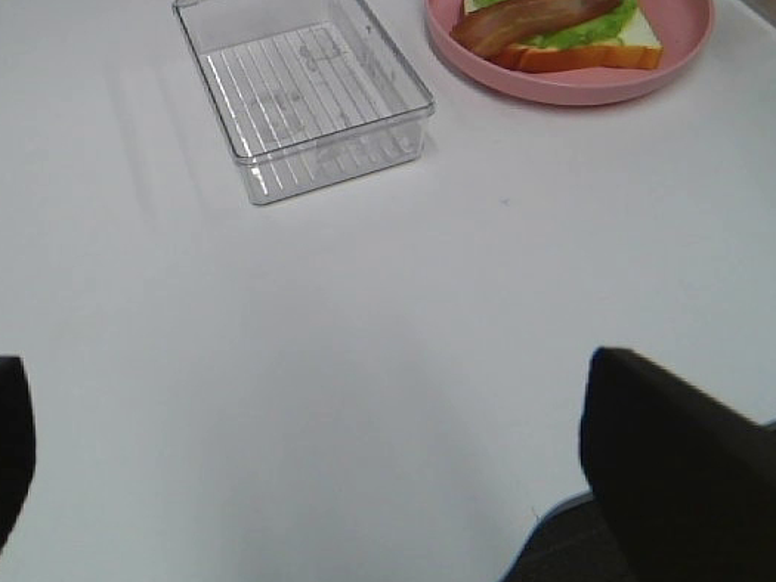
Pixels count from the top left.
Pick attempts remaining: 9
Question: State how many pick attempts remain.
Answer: There are 9 pick attempts remaining.

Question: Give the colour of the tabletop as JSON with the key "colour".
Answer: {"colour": "white"}

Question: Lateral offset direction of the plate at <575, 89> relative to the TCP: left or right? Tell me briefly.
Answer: I'd say right.

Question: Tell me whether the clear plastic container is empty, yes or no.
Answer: Yes, it is empty.

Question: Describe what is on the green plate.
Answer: The plate is pink; it holds a sandwich.

